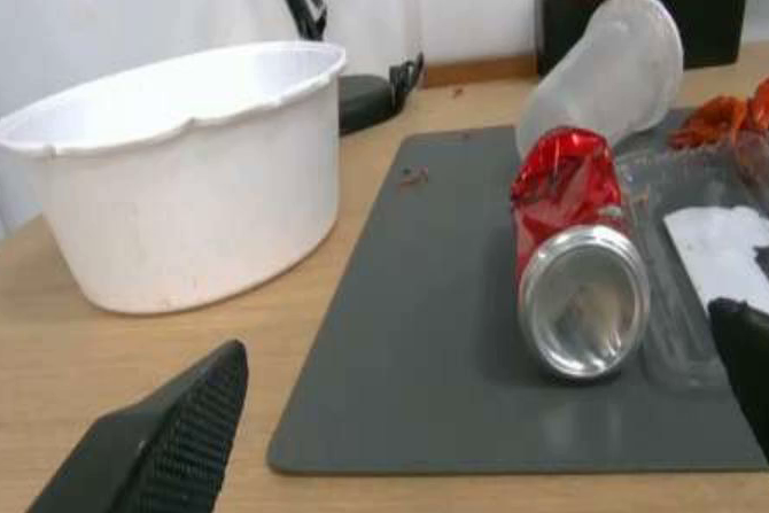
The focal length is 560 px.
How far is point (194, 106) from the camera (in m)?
0.490
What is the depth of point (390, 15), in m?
0.783
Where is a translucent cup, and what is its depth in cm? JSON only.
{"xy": [602, 69], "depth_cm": 43.7}
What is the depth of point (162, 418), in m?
0.087
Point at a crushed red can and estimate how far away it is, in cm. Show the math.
Location: (580, 250)
Opposite edges: (517, 257), (637, 250)
Size in the image = √((637 - 517)² + (257 - 250)²) = 120 px
Actual size ≈ 5.0 cm
Distance from the camera = focal length · actual size / size in the image = 560 · 5.0 / 120 = 23.3 cm
